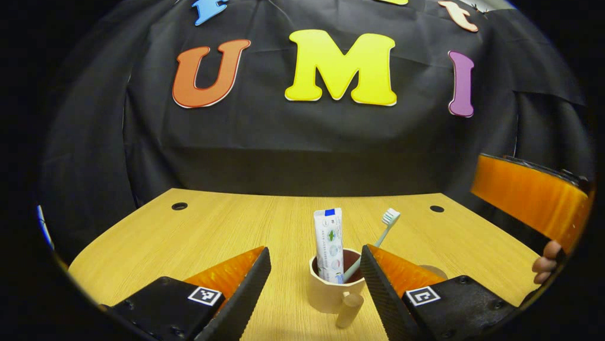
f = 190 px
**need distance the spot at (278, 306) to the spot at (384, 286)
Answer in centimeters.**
About 19.6cm.

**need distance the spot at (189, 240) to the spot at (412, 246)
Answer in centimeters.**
About 46.8cm.

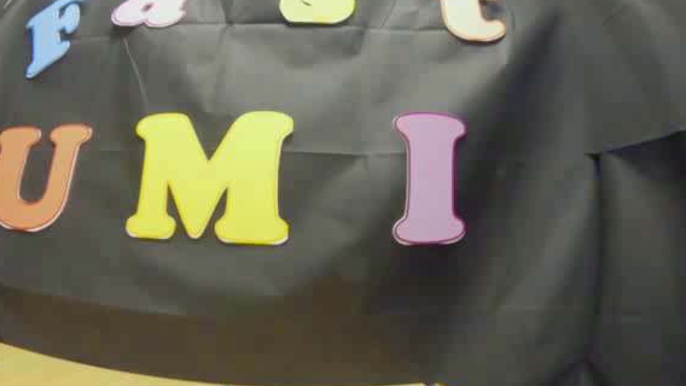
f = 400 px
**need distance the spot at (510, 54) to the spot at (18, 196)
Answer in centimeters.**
About 129.5cm.

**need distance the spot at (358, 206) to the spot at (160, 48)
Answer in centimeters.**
About 65.1cm.

